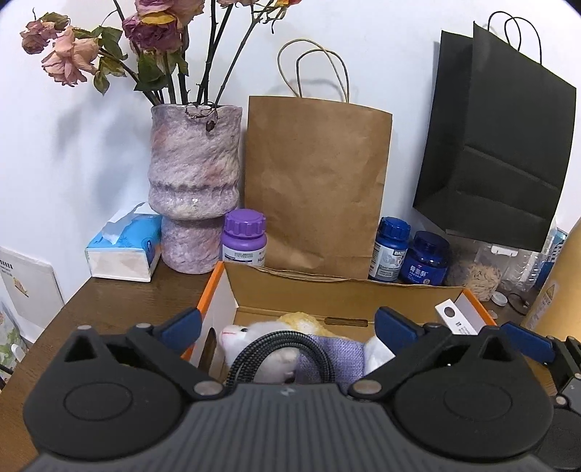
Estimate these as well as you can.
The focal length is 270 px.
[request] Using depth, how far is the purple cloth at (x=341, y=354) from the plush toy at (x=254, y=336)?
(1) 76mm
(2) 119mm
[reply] 1
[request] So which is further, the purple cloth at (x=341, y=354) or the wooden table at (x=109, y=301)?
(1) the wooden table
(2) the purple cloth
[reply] 1
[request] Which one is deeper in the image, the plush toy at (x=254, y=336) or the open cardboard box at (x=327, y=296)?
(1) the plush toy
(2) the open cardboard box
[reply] 2
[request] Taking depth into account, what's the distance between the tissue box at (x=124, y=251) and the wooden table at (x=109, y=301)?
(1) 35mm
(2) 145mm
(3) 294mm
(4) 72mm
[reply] 4
